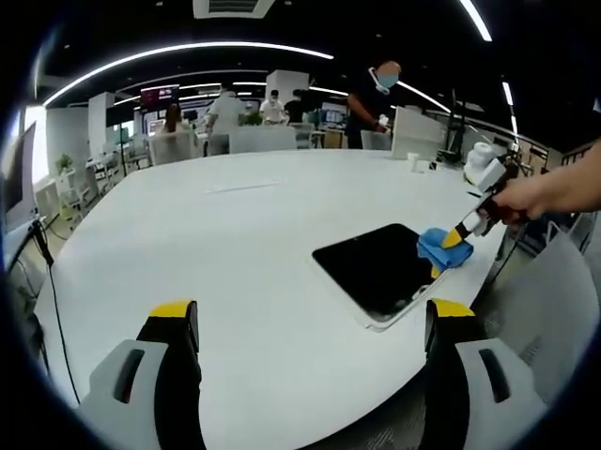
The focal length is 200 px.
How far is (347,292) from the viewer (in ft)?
0.828

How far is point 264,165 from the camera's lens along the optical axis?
0.894 m

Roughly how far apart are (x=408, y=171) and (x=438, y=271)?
0.929 m

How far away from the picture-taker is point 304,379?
0.492ft

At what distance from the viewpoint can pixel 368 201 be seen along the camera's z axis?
56.5cm

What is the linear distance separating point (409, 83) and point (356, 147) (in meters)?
3.877

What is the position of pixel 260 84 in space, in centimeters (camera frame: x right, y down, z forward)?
(-138.5, -394.3, 455.1)

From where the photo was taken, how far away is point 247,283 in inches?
10.27

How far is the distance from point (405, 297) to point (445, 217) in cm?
40.5

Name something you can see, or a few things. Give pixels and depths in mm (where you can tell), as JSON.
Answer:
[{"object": "small white cup", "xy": [413, 161], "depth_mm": 1027}, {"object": "dark rectangular mirror", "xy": [378, 267]}, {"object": "big white table", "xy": [216, 244], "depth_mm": 337}, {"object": "cable", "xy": [53, 286]}, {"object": "blue cleaning cloth", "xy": [442, 253], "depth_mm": 299}]

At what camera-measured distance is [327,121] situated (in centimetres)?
497.0

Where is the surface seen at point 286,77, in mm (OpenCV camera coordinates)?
(-582, -3793, 4140)

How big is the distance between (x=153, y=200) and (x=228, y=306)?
1.750 ft

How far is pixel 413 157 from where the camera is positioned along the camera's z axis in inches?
40.29

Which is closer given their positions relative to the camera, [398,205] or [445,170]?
[398,205]

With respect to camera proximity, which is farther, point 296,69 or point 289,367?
point 296,69

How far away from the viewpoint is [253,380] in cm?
14.3
